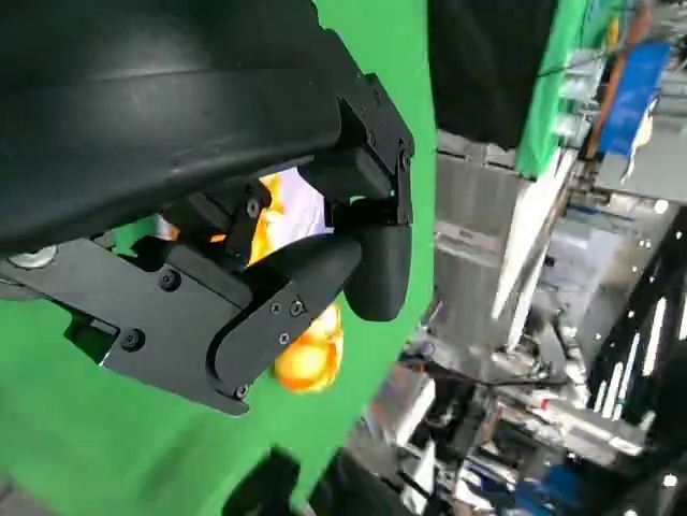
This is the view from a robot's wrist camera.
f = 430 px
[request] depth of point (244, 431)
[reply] Approximately 434 mm.
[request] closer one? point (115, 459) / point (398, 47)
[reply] Point (115, 459).
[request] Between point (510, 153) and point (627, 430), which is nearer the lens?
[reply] Point (510, 153).
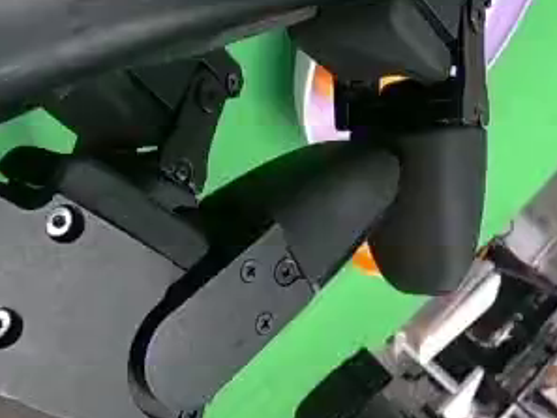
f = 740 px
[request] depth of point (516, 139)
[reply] Approximately 687 mm.
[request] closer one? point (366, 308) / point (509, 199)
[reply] Point (366, 308).
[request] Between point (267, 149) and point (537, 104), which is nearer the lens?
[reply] Point (267, 149).
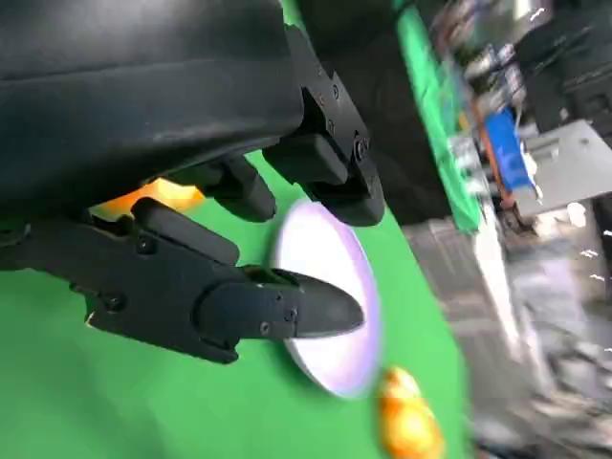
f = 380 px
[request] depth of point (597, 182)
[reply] Approximately 1365 mm.
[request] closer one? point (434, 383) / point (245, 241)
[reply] Point (245, 241).
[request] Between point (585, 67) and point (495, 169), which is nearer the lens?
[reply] Point (495, 169).
